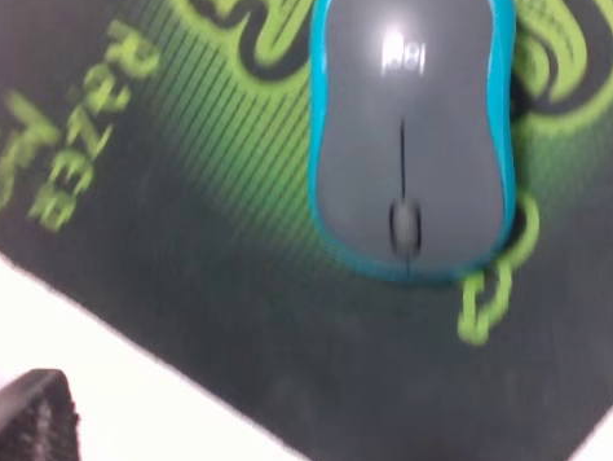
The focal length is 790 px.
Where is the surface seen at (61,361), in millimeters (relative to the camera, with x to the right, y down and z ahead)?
(-86, 46, 286)

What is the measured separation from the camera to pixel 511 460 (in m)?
0.256

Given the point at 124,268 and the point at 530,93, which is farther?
the point at 124,268

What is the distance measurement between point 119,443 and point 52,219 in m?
0.083

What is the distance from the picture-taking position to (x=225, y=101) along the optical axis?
249mm

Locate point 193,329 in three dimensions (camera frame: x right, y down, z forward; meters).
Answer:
(-0.038, 0.034, 0.271)

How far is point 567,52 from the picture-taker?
22.4cm

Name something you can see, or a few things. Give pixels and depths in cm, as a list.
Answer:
- mouse [410, 122]: 20.9 cm

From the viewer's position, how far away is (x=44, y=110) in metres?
0.263

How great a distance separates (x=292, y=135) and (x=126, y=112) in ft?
0.181

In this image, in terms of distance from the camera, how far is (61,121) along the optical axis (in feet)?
0.862

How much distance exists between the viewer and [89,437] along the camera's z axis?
28.9cm

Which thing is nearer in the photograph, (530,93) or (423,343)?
(530,93)

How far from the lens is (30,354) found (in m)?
0.287

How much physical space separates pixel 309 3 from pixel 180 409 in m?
0.145

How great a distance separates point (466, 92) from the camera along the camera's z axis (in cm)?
20.7

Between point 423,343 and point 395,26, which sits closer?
point 395,26

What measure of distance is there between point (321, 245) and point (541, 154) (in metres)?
0.074
